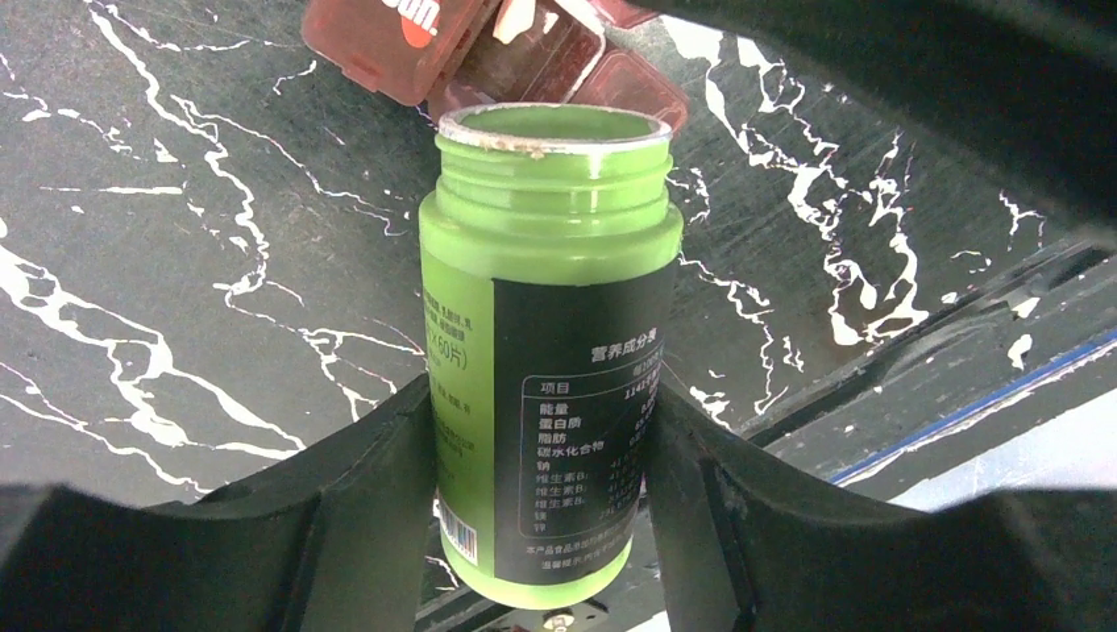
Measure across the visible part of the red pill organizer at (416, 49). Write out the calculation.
Real span: about 7.5 cm
Opposite edges: (315, 50), (652, 67)
Apparent span = sqrt((652 - 315)^2 + (67 - 50)^2) = 337 px
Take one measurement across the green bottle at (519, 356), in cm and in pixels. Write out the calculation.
Real span: about 4.4 cm
Opposite edges: (428, 356), (661, 356)
Apparent span = 661 - 428 = 233 px
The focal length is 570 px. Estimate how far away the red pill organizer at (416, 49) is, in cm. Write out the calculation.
Depth = focal length * real span / apparent span = 570 * 7.5 / 337 = 12.7 cm
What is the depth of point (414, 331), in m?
0.198
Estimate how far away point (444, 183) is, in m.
0.096
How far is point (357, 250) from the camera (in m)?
0.174
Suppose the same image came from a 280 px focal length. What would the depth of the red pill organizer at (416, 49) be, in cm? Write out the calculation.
Depth = focal length * real span / apparent span = 280 * 7.5 / 337 = 6.2 cm
